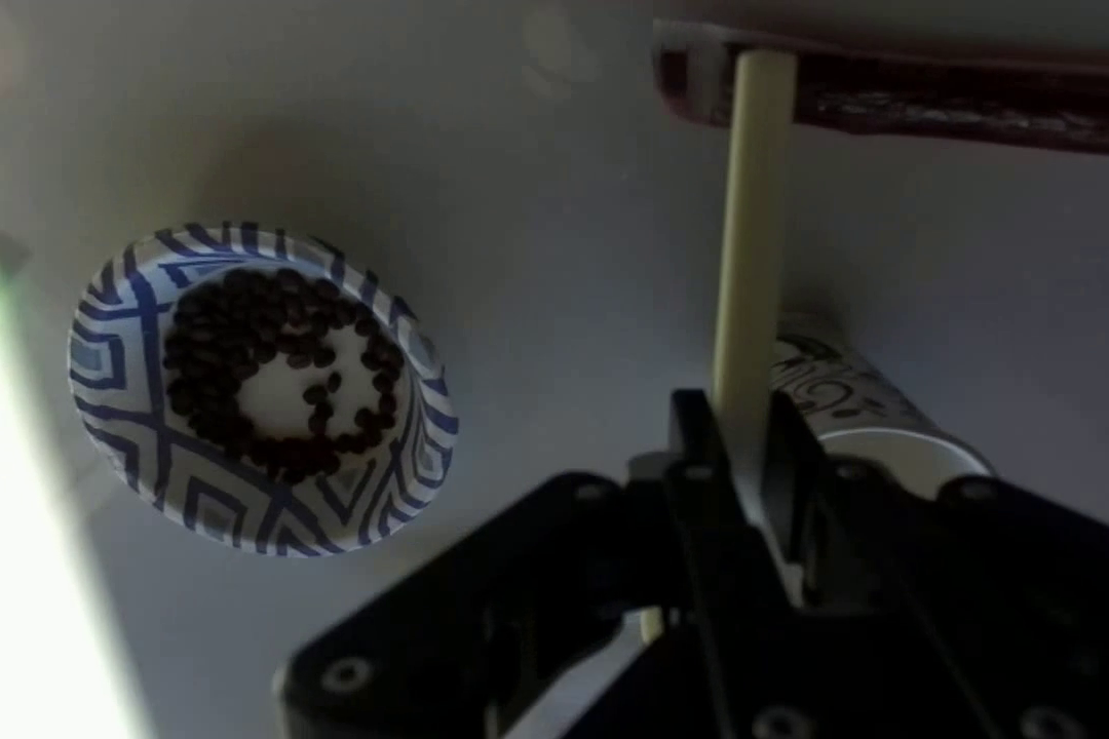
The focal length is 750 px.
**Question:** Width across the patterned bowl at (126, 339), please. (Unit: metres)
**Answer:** 0.143 m

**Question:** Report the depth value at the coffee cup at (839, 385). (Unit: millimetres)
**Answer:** I'd estimate 220 mm.

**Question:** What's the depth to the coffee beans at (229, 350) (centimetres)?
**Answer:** Roughly 31.0 cm.

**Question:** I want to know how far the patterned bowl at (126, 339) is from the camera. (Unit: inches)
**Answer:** The patterned bowl at (126, 339) sits about 11.3 in away.

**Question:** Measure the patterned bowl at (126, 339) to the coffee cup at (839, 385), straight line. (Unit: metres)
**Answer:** Around 0.258 m, point to point.

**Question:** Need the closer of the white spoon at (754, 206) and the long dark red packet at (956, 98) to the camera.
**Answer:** It looks like the white spoon is nearer.

